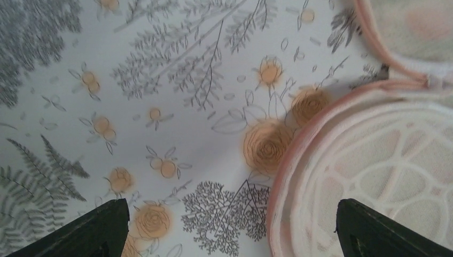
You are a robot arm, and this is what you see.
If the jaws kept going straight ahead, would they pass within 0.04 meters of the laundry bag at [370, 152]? no
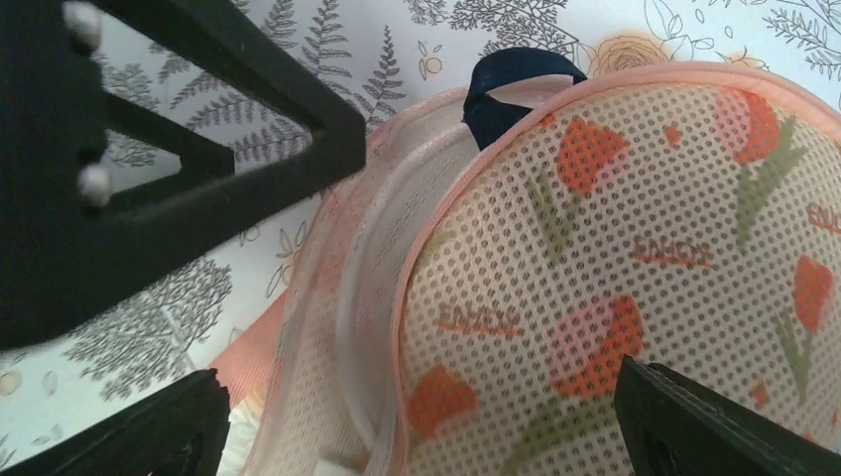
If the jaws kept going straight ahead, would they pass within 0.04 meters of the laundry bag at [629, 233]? no
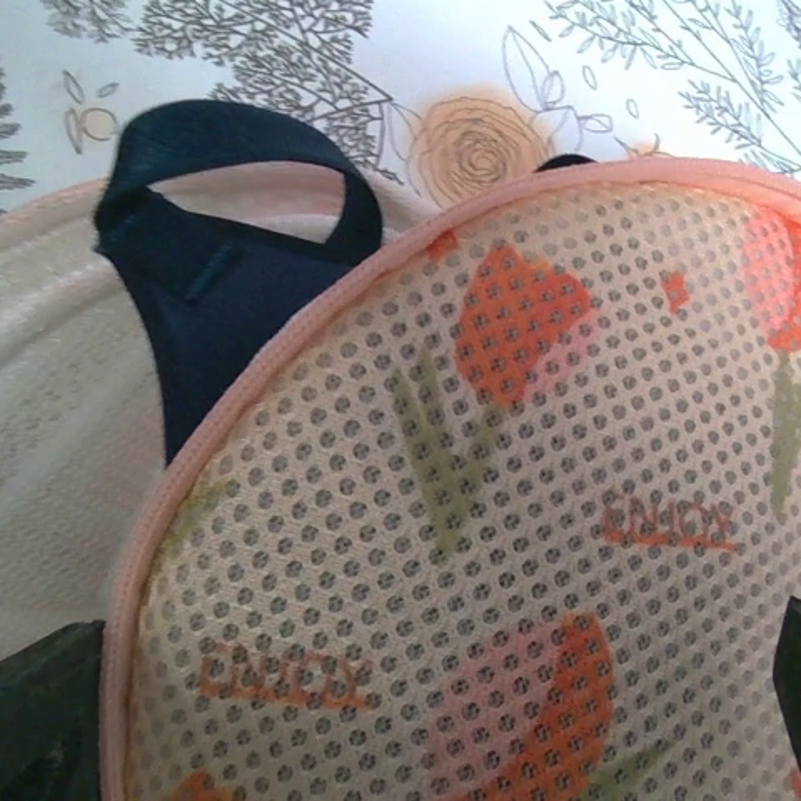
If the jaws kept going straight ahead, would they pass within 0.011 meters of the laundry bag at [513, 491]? no
